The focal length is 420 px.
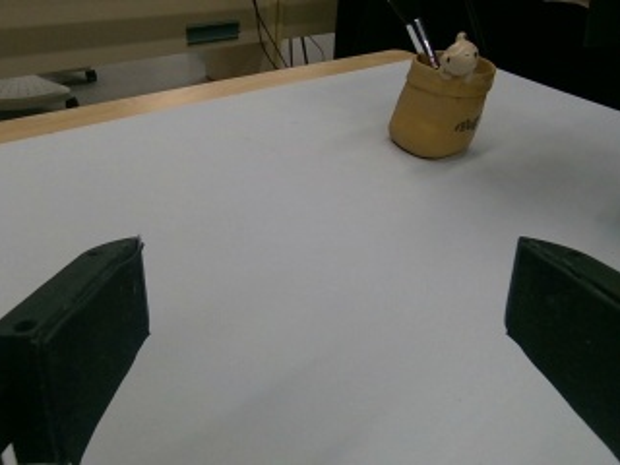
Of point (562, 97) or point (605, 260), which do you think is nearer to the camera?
point (605, 260)

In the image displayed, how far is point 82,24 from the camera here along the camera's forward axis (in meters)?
1.23

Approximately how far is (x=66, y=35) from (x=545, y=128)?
1.33 metres

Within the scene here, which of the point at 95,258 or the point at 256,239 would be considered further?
the point at 256,239

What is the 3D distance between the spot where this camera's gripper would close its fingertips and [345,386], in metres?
0.12

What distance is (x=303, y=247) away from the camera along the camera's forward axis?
28.5cm

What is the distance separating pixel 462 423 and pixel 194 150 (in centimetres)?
29.4

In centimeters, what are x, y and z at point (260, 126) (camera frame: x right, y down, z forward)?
(-5.0, -10.6, 42.0)

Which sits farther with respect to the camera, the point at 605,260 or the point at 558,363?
the point at 605,260

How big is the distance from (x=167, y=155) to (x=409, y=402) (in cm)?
27.4

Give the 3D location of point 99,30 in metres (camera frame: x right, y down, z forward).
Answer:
(-0.661, -0.637, 1.273)

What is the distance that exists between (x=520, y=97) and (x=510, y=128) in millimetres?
110

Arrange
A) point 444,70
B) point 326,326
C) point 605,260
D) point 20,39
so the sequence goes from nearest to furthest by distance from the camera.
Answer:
point 326,326
point 605,260
point 444,70
point 20,39

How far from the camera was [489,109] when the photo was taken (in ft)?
1.68

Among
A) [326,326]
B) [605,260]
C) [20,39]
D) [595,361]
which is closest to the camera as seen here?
[595,361]

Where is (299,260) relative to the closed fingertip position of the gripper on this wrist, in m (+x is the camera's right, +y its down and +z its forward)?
(-0.010, 0.011, 0.161)

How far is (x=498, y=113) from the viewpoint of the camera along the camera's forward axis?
50.6 cm

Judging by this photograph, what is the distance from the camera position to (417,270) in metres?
0.28

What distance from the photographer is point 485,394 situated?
21.4cm

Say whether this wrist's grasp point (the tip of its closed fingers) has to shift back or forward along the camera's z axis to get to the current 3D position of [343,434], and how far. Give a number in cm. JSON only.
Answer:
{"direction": "forward", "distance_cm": 7.5}

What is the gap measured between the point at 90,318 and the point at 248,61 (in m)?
1.88

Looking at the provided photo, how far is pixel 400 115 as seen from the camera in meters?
0.40

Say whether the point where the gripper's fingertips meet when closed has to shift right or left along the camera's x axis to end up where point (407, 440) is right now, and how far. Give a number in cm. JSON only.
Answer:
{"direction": "right", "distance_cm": 4.1}

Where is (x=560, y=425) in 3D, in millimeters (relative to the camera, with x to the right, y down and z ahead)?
(118, 91, 205)

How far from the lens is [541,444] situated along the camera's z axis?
0.20 metres

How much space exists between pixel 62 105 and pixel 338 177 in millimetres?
1760

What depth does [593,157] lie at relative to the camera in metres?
0.43
